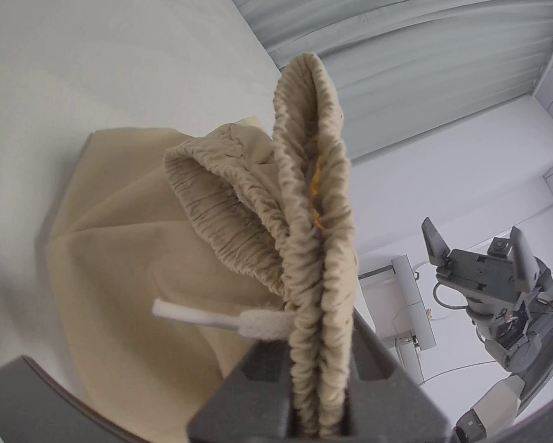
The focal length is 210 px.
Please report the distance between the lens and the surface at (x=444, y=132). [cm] 157.7 cm.
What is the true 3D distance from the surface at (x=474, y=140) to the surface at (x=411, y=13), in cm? 150.1 cm.
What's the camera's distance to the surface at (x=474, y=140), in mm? 1424 mm.
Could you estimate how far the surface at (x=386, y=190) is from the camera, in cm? 187.5 cm.
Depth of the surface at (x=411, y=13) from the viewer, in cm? 64.3 cm.
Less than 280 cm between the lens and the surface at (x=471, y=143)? Yes.
